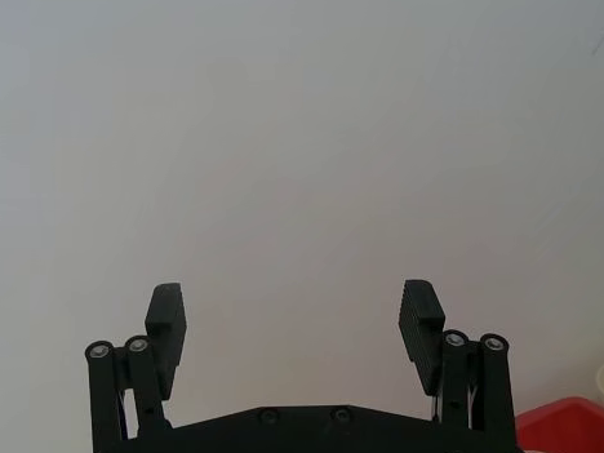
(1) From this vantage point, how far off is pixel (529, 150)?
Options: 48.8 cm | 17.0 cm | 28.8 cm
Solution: 48.8 cm
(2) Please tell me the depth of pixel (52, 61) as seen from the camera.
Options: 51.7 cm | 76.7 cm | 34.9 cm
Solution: 34.9 cm
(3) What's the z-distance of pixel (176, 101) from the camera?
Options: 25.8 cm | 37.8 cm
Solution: 37.8 cm
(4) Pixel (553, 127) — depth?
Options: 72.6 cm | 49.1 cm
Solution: 49.1 cm
